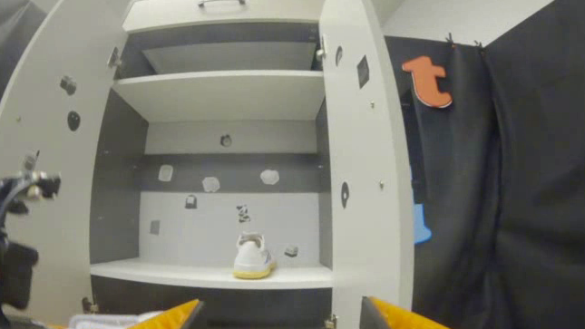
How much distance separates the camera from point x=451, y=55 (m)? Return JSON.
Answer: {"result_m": 1.117}
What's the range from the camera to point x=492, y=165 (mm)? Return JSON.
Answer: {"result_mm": 961}
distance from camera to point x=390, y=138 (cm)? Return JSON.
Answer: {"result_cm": 26.1}
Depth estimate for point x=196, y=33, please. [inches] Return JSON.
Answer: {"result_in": 24.9}
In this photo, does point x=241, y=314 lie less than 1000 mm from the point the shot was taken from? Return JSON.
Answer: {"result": true}
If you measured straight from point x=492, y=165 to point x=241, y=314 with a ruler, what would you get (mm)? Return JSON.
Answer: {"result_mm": 1076}
